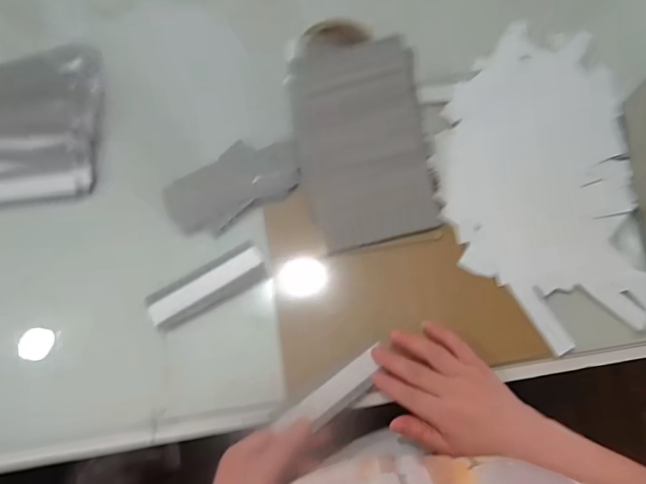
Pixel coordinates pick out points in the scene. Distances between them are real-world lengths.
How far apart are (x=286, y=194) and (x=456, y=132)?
0.214m

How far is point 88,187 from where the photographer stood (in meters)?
0.525

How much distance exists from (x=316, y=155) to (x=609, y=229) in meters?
0.323

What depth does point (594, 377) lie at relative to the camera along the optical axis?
29.48 inches

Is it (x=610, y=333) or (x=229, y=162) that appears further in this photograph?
(x=229, y=162)

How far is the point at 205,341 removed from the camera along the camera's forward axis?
0.461 m

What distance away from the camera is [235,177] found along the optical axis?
0.506 metres

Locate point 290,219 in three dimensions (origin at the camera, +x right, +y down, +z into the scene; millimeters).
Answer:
(-35, -25, 488)

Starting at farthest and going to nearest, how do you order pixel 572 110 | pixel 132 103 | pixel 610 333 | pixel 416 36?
pixel 416 36 > pixel 132 103 > pixel 572 110 > pixel 610 333

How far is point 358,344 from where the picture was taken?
1.511 feet

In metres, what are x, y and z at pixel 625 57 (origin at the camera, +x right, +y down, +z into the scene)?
(0.489, -0.297, 0.679)

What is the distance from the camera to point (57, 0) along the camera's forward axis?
28.15 inches

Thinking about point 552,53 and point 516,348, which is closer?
point 516,348

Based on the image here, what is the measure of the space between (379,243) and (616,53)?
1.858 ft

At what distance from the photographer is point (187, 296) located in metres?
0.468

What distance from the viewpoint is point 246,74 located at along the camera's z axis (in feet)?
2.124

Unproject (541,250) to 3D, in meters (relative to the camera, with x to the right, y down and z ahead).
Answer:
(0.228, 0.009, 0.439)

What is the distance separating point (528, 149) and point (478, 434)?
1.102ft

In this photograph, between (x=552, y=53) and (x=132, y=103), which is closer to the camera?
(x=552, y=53)

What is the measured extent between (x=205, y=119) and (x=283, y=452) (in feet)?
1.488

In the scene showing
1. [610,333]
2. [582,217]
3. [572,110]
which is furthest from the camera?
[572,110]

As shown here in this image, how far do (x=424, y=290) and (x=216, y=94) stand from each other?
0.407m

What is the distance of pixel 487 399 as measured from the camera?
36.8cm
